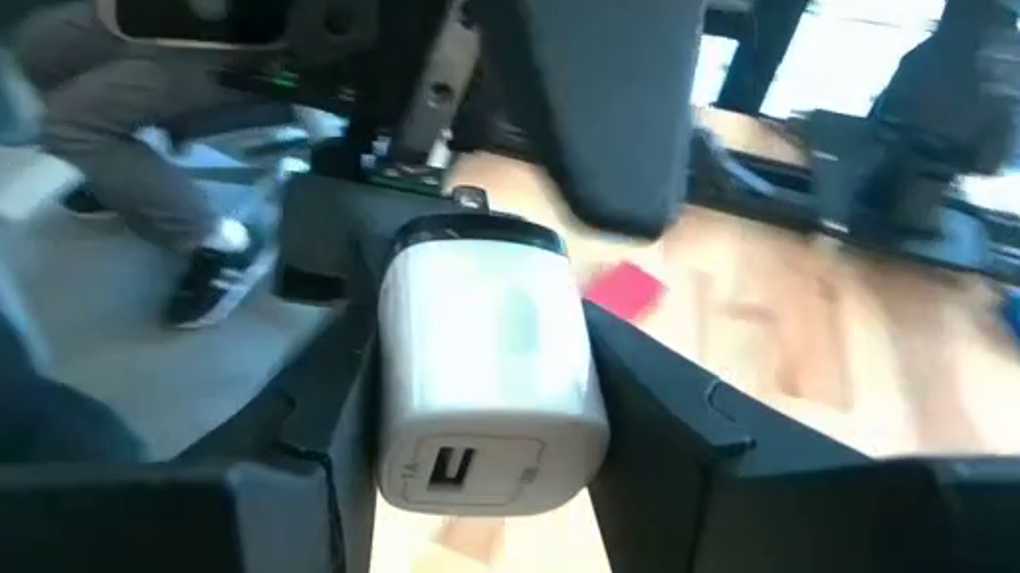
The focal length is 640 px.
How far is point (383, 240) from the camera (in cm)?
13.5
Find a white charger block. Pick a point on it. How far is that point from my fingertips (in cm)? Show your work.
Where the fingertips would meet: at (486, 325), depth ≈ 10.9 cm
White charger block: at (486, 365), depth ≈ 8.0 cm
Ahead = object depth - fingertip depth = 8.0 - 10.9 = -2.9 cm
Right of the fingertips ≈ -0.3 cm
Down from the fingertips ≈ 0.0 cm
Distance = √(ahead² + right² + down²) = √((-2.9)² + (-0.3)² + 0.0²) = 2.9 cm
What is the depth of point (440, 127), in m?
0.153
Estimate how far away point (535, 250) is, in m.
0.092
